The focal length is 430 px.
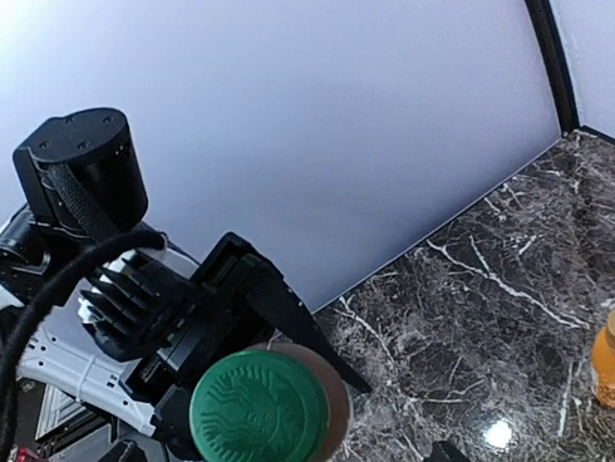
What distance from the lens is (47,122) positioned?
0.700 ft

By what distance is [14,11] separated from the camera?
38.9 centimetres

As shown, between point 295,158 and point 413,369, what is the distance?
0.32m

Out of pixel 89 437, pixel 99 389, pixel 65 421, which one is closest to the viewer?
pixel 99 389

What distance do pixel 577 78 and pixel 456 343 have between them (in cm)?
49.5

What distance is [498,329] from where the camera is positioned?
18.72 inches

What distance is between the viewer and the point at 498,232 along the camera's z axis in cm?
58.4

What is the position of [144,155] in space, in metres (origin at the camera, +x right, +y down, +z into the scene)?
(-0.209, -0.099, 0.523)

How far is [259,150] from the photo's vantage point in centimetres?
56.6

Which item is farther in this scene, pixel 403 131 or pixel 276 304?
pixel 403 131

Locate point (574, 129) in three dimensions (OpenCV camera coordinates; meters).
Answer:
(0.465, -0.179, 0.640)

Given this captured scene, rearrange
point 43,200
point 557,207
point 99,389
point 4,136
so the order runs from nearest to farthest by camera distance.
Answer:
1. point 43,200
2. point 99,389
3. point 4,136
4. point 557,207

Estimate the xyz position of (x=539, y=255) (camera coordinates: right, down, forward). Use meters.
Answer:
(0.309, 0.030, 0.517)

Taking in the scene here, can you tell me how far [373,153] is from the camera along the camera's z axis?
2.019ft

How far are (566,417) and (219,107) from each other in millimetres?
538

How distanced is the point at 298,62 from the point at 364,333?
0.38 m

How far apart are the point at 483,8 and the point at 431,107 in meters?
0.18

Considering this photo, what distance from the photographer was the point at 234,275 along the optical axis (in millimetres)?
210

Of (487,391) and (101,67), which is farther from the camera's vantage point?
(101,67)

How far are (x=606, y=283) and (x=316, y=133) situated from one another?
1.392 feet

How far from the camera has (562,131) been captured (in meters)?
0.70

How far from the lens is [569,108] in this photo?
0.65 meters

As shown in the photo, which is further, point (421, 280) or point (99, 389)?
point (421, 280)
